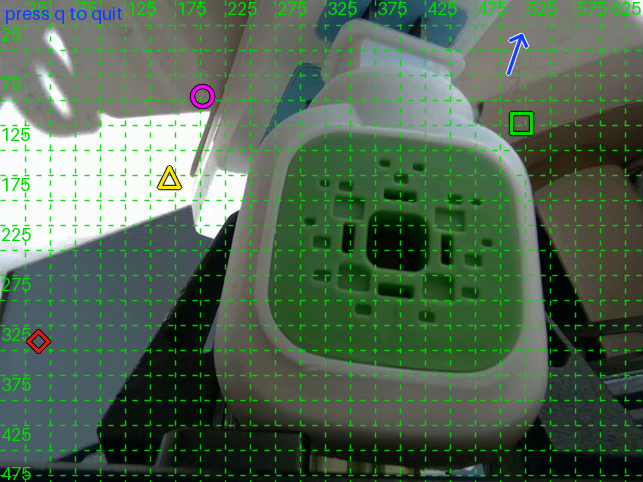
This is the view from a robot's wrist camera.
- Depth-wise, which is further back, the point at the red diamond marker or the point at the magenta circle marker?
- The point at the red diamond marker
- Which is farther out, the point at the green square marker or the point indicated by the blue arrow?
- The point at the green square marker
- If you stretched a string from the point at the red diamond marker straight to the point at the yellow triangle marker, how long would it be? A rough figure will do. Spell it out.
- One hundred eight centimetres
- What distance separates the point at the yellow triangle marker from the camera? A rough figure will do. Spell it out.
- Nineteen centimetres
